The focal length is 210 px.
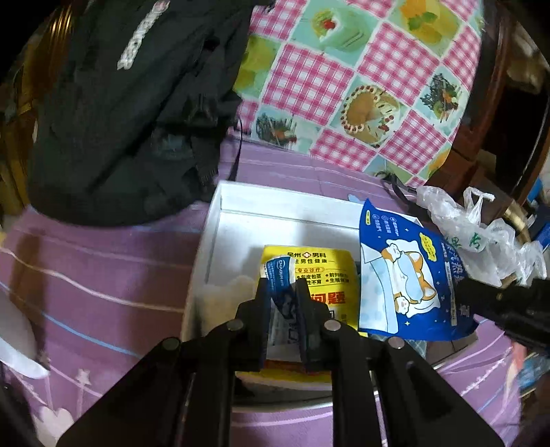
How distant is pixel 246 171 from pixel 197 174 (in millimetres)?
108

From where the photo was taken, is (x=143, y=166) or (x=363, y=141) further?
(x=363, y=141)

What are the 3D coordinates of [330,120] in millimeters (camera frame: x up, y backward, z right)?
(198, -332, 91)

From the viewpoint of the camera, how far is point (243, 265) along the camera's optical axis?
0.182m

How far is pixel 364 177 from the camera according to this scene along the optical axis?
395mm

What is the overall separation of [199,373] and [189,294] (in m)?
0.071

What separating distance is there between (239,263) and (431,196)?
0.990 ft

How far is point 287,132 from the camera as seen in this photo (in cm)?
36.0

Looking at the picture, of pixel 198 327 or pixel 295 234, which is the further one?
pixel 295 234

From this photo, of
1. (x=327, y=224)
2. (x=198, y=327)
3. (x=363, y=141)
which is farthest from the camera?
(x=363, y=141)

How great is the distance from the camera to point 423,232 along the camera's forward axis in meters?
0.142

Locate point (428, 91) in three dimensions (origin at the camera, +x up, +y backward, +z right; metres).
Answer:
(0.253, -0.246, 0.269)

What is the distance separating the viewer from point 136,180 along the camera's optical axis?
0.145 m

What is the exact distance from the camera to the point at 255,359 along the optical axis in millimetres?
62

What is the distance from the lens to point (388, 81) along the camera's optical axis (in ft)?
0.846

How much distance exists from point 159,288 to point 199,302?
0.054m

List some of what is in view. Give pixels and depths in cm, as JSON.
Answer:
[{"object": "blue pouch", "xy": [406, 275], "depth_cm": 11.4}, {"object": "black backpack", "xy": [120, 102], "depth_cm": 11.9}, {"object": "pink checked cloth", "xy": [343, 86], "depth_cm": 28.2}, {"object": "small blue-and-white packet", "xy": [280, 275], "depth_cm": 12.4}, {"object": "open white box", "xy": [240, 220], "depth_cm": 22.0}, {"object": "yellow packet", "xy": [323, 271], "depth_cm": 12.3}]

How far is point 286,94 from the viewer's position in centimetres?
30.3
